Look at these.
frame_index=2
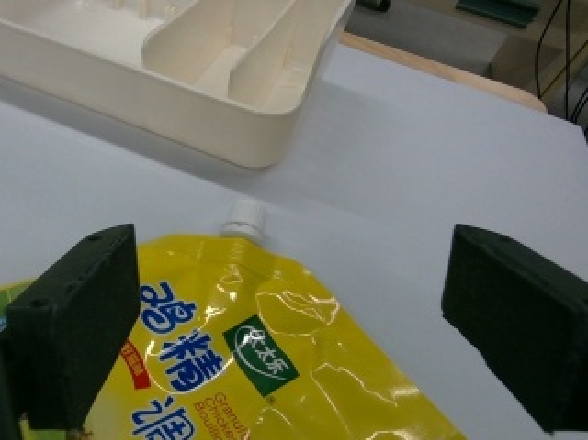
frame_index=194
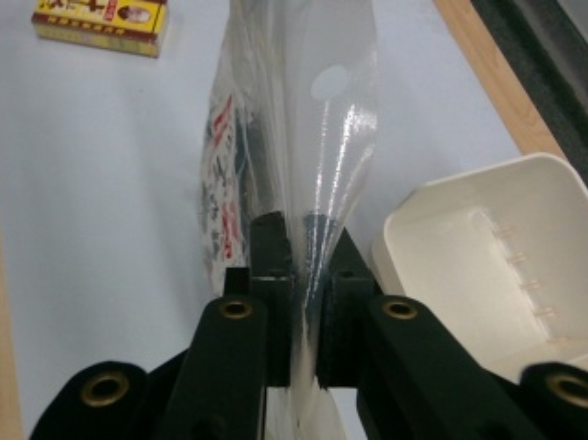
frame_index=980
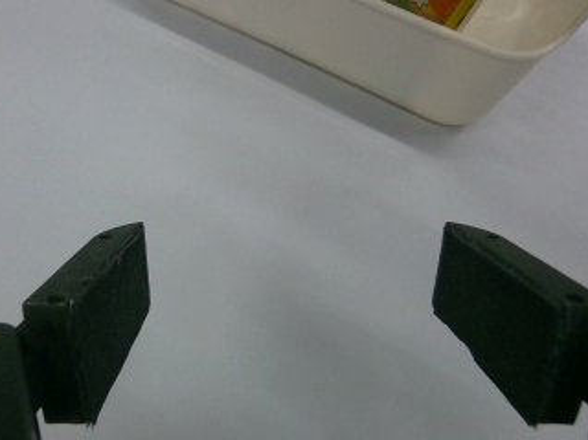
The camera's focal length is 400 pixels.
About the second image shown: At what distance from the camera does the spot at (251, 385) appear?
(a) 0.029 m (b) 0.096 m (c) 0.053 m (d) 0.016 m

c

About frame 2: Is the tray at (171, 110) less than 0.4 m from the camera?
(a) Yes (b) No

a

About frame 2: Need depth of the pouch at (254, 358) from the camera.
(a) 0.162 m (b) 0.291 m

a

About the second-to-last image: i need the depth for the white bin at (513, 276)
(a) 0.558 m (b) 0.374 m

b

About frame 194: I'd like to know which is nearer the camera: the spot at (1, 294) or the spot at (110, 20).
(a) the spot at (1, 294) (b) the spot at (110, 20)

a

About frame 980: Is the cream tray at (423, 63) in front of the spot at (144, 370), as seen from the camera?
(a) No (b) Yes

a

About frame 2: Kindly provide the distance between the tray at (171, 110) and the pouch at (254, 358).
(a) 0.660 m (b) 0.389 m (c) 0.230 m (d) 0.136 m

d

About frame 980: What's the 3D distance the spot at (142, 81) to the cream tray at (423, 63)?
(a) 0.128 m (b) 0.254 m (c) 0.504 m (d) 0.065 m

a

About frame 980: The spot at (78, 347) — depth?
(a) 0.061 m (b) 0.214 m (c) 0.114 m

a

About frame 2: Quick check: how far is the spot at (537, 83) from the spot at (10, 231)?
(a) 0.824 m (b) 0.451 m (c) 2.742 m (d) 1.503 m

d

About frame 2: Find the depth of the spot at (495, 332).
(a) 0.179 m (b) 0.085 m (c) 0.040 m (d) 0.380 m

b

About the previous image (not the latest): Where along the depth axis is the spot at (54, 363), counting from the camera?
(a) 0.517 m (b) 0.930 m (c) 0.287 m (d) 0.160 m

c

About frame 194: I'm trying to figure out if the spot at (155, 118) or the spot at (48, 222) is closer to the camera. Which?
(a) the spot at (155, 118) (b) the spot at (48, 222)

b

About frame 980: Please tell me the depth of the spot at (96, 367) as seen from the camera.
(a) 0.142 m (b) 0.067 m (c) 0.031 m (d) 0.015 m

b

